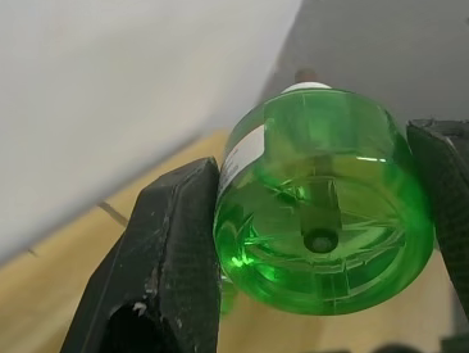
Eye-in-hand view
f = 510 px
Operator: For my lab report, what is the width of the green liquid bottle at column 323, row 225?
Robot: 1.5 in.
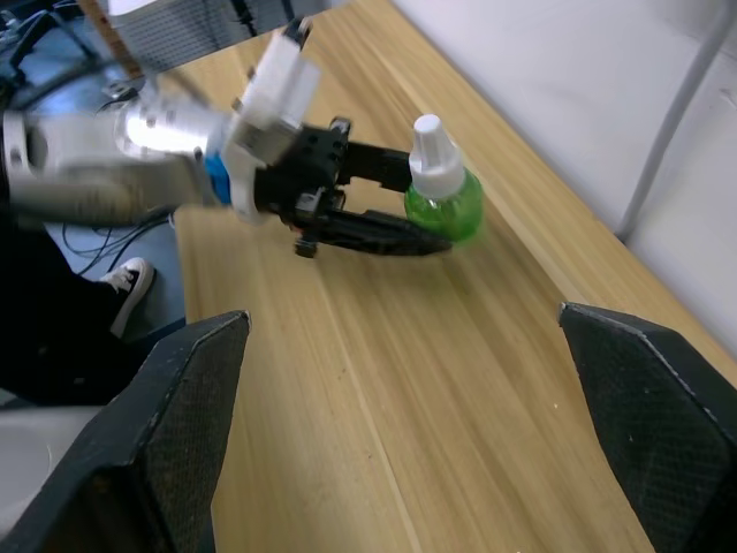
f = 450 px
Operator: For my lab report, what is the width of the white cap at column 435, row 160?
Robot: 1.2 in.
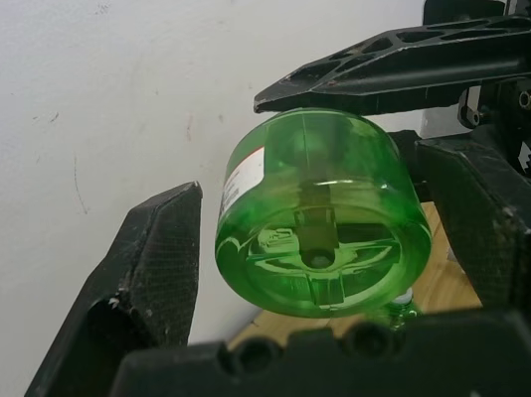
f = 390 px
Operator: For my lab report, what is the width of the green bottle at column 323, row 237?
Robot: 1.8 in.
